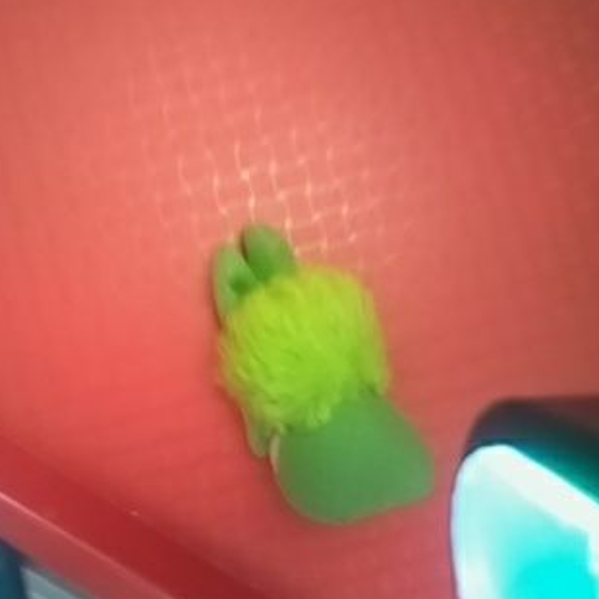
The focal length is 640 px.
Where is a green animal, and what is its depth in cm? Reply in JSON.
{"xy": [302, 354], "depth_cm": 14.9}
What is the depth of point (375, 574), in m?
0.176
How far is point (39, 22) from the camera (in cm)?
18.8
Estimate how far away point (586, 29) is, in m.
0.192
